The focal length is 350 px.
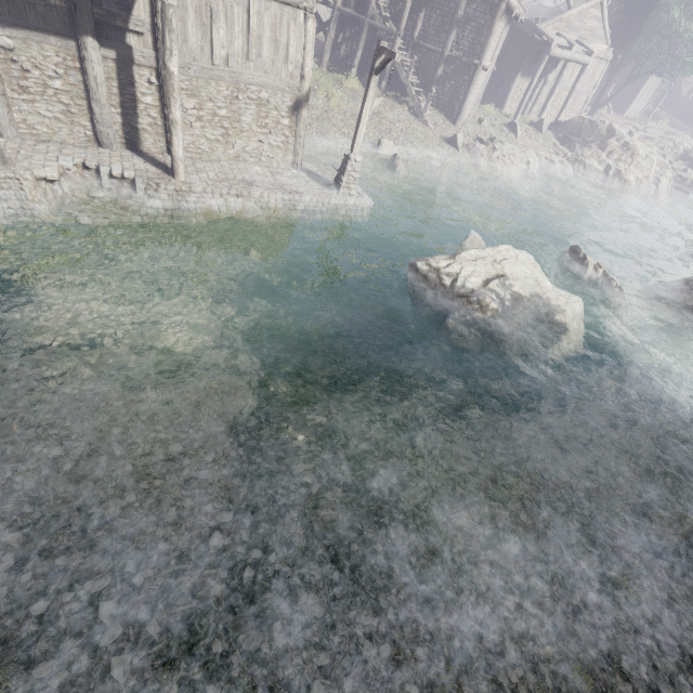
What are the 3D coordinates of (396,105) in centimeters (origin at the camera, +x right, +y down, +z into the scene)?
(339, -1621, 2331)

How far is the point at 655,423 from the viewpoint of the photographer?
10359 mm

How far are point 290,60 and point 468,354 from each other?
12.4 metres

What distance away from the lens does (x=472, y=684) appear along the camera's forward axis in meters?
4.87

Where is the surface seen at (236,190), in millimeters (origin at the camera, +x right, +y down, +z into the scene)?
(-3920, -5581, 12359)

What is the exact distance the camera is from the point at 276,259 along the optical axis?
12109 millimetres

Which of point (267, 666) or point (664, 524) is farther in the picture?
point (664, 524)

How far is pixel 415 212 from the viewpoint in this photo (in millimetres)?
17094

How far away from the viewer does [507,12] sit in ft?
71.4

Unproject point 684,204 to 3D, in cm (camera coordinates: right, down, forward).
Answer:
(3023, -1272, 3095)

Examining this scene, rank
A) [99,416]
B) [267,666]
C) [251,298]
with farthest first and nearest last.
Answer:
[251,298] → [99,416] → [267,666]

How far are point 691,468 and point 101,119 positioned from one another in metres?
20.4

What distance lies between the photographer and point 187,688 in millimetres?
4398

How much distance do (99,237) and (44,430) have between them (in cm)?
679

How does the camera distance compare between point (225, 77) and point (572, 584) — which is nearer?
point (572, 584)

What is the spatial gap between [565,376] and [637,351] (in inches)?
194

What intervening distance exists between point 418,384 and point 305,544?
4944 millimetres

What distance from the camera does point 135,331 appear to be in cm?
851

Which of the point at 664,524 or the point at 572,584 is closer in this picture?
the point at 572,584

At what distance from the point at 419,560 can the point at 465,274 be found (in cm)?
841

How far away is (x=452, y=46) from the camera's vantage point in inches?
880

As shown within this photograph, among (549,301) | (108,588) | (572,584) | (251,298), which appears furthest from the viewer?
(549,301)

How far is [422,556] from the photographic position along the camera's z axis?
6.15 meters
